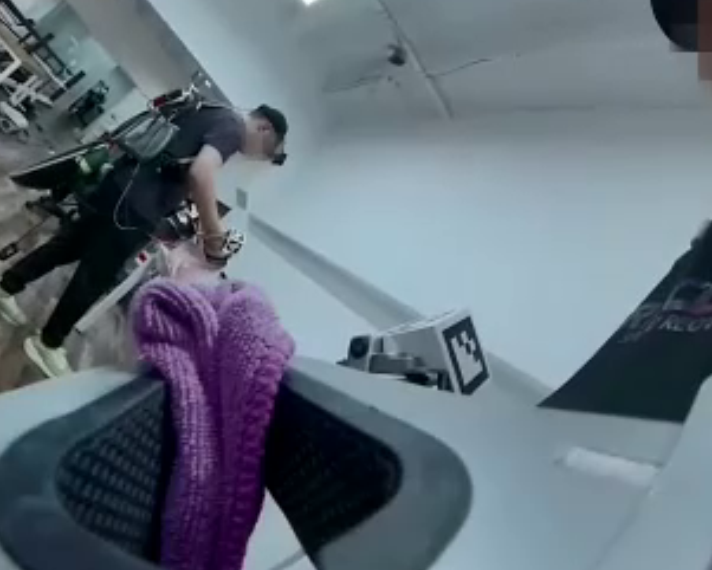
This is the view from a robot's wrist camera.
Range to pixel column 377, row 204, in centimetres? 260.5 cm.
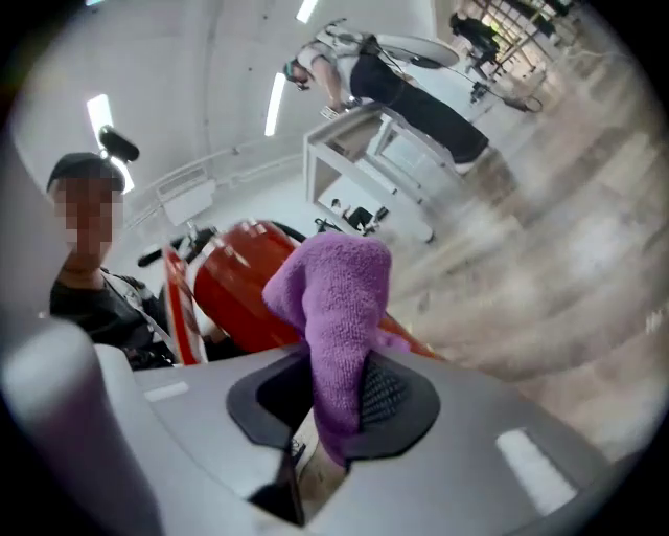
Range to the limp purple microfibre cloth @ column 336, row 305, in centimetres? 8.5 cm.
